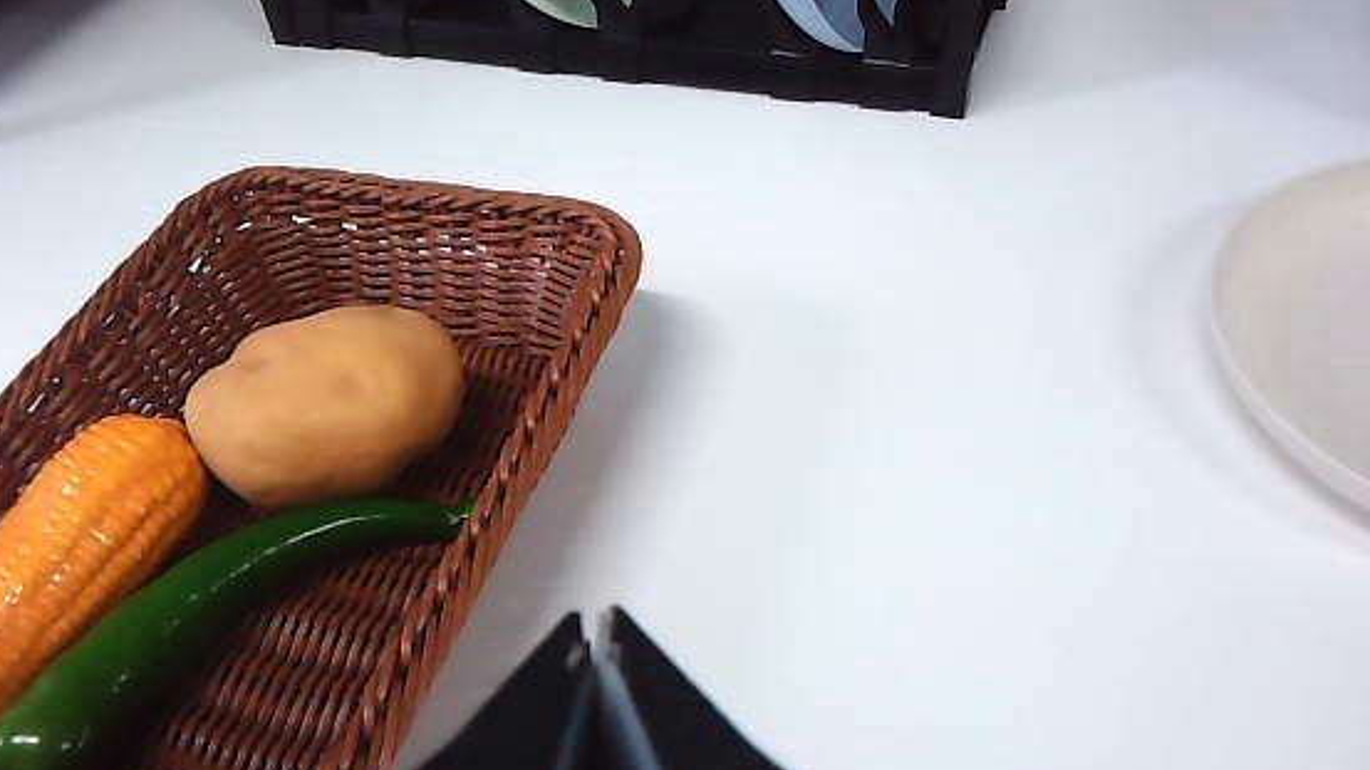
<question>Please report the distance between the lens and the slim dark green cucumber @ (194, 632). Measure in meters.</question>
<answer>0.337 m.</answer>
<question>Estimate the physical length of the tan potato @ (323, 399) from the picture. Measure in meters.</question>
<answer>0.090 m.</answer>
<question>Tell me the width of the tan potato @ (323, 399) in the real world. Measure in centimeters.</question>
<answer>6.1 cm.</answer>
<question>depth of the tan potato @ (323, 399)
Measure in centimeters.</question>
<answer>35.5 cm.</answer>
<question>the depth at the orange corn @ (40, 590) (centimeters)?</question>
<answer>33.3 cm.</answer>
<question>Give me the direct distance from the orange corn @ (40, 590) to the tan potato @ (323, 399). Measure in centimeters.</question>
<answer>9.9 cm.</answer>
